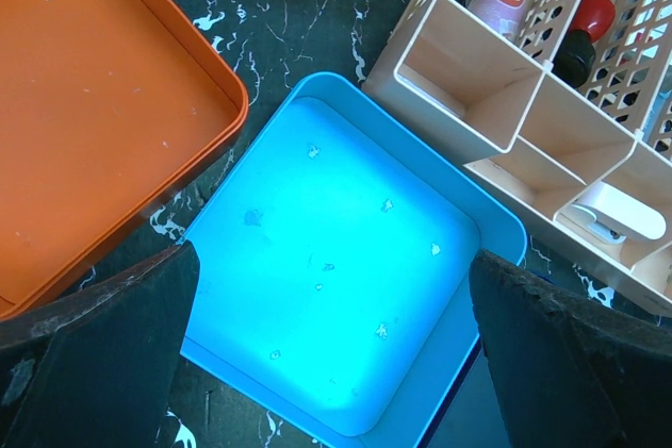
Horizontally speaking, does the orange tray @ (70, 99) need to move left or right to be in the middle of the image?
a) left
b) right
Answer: b
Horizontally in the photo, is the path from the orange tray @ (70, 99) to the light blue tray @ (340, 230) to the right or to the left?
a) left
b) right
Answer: b
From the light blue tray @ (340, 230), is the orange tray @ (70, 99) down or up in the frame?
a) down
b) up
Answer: b
